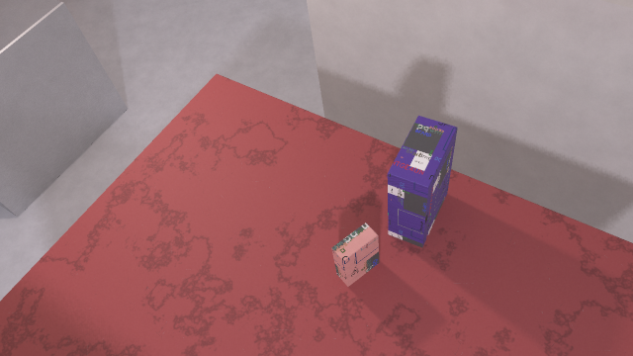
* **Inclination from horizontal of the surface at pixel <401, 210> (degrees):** 90 deg
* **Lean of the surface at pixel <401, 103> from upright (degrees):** 0 deg
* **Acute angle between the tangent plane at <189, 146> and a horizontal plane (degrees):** 0 deg
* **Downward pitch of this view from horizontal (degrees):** 55 deg
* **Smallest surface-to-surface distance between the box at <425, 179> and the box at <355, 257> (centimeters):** 3.7 centimetres
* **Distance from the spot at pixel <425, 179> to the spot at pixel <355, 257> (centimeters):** 13.2 centimetres
